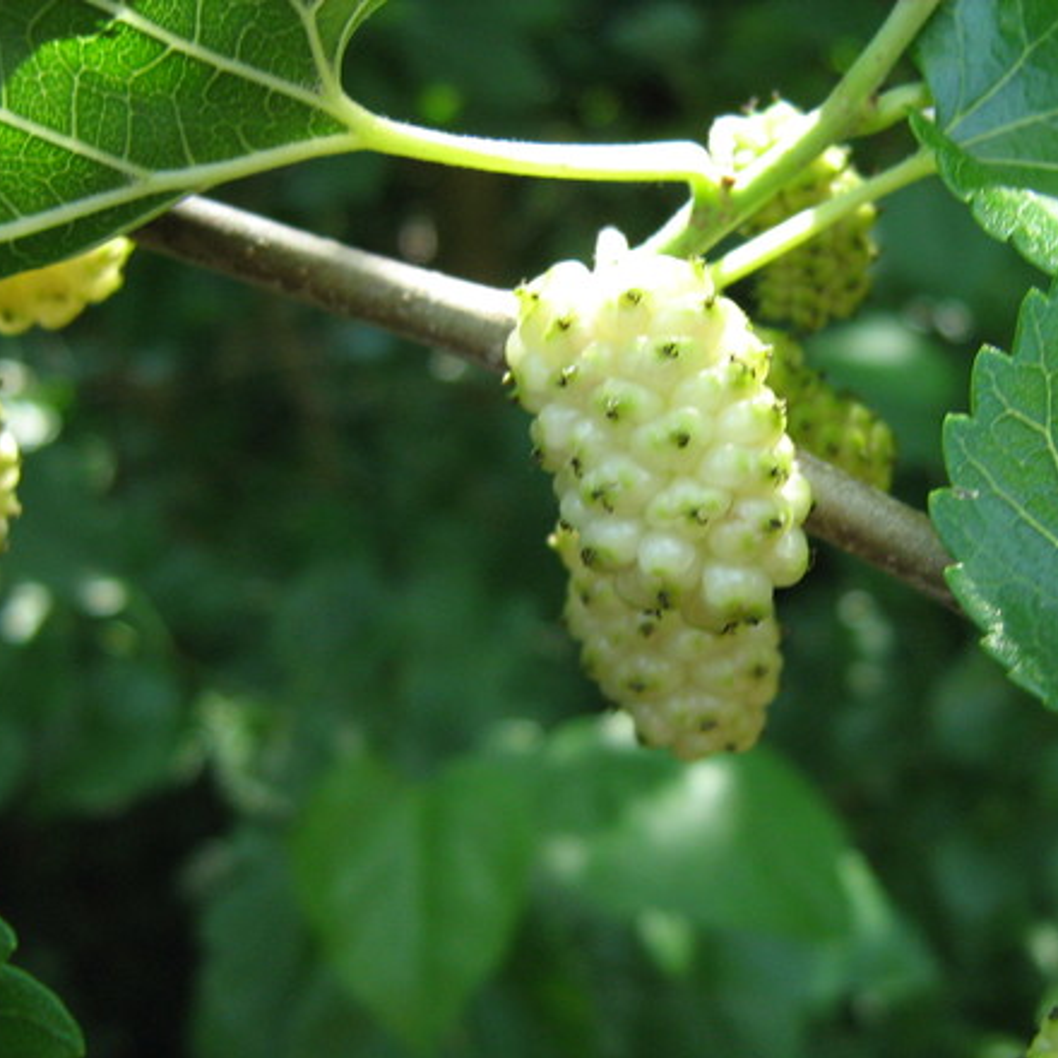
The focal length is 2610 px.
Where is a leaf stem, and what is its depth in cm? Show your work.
Position in the image: (530, 155)
Edge pixels: (333, 111), (712, 174)
Size in the image = sqrt((712 - 333)**2 + (174 - 111)**2) = 384 px
Actual size ~ 2.5 cm
Depth = focal length * actual size / size in the image = 2610 * 2.5 / 384 = 17.0 cm
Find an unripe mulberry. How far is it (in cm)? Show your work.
Position in the image: (660, 436)
Edge pixels: (578, 263), (751, 619)
Size in the image = sqrt((751 - 578)**2 + (619 - 263)**2) = 396 px
Actual size ~ 2.4 cm
Depth = focal length * actual size / size in the image = 2610 * 2.4 / 396 = 15.8 cm
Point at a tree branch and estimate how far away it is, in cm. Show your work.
Position in the image: (486, 335)
Edge pixels: (169, 212), (948, 559)
Size in the image = sqrt((948 - 169)**2 + (559 - 212)**2) = 853 px
Actual size ~ 5.8 cm
Depth = focal length * actual size / size in the image = 2610 * 5.8 / 853 = 17.7 cm
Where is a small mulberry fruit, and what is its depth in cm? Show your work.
Position in the image: (825, 253)
Edge pixels: (761, 111), (837, 318)
Size in the image = sqrt((837 - 761)**2 + (318 - 111)**2) = 221 px
Actual size ~ 1.6 cm
Depth = focal length * actual size / size in the image = 2610 * 1.6 / 221 = 18.9 cm
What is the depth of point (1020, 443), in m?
0.162
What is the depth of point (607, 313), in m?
0.160
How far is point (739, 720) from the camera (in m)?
0.176
